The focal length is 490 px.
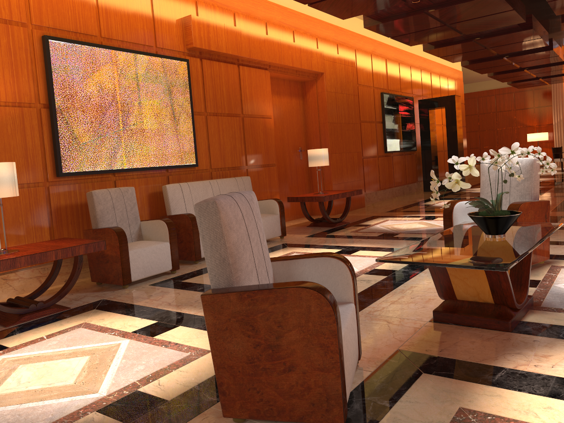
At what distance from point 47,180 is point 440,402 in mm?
4391

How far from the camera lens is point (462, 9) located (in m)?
7.69

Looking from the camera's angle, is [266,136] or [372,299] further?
[266,136]

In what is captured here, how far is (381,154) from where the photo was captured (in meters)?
11.6

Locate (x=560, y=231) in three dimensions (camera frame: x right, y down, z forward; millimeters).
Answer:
(3400, 476, 5947)

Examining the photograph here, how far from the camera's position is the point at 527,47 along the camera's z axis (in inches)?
441

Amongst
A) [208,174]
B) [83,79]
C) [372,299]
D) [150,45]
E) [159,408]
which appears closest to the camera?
[159,408]

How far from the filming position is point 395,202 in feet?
35.9

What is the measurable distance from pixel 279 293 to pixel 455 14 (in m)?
7.43

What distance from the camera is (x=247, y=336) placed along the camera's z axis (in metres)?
2.00

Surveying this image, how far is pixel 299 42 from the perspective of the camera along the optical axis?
8.91 m

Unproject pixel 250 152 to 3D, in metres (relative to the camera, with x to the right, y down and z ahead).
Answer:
(-0.50, -0.62, 7.67)

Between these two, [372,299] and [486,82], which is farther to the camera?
[486,82]

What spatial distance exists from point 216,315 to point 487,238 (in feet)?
6.68

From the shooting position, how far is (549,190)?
10.9 m

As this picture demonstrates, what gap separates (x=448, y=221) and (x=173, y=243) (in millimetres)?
2800

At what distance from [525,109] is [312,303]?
2333 cm

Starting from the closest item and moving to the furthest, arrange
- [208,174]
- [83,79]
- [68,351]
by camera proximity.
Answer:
1. [68,351]
2. [83,79]
3. [208,174]

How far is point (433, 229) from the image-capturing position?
269 inches

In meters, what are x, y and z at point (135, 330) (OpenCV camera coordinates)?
(-1.03, 0.97, 3.44)

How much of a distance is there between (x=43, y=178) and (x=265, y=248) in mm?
3461

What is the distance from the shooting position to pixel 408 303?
3.57m

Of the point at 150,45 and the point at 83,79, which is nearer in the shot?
the point at 83,79
